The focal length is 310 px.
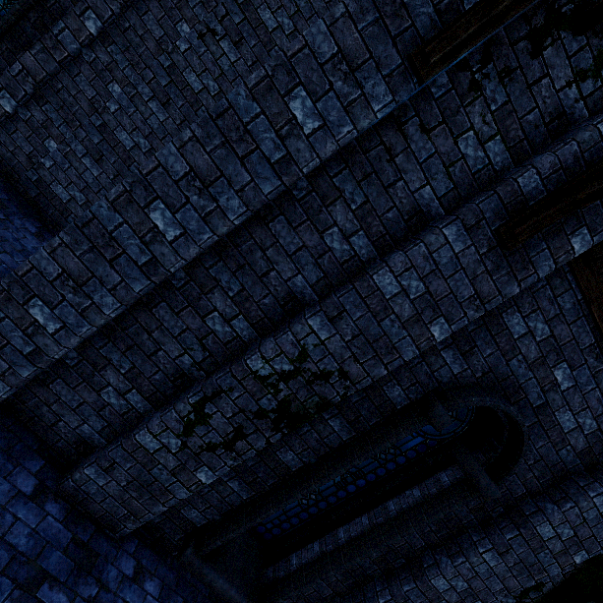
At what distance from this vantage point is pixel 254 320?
3331 mm

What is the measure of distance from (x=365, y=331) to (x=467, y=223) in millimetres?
1343

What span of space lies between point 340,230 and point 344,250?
0.20 m

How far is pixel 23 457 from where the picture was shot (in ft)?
11.3

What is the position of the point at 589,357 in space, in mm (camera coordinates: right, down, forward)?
(3272, 638, 3538)

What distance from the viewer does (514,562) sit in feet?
13.2

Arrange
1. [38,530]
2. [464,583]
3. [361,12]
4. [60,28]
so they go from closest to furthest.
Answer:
[361,12], [38,530], [464,583], [60,28]

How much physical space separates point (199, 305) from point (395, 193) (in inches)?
88.9

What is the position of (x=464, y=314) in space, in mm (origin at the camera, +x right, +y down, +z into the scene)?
(1595, 126, 3055)

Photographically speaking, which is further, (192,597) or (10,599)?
(192,597)

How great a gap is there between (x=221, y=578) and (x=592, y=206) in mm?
5786

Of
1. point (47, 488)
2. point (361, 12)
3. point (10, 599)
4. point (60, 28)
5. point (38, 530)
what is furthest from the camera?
point (60, 28)

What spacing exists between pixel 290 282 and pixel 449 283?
5.02 feet

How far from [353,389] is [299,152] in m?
2.31

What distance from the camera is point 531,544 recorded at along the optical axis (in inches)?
155

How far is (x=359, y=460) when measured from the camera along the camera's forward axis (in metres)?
3.53

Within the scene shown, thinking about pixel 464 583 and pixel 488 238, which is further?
pixel 464 583

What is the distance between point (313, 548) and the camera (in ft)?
14.2

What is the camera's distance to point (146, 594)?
3.69 m

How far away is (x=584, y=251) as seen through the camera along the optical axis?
3148 mm

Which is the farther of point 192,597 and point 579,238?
point 192,597

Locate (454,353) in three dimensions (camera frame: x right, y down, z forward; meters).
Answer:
(1.71, 0.58, 3.49)

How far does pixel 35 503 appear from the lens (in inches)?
131
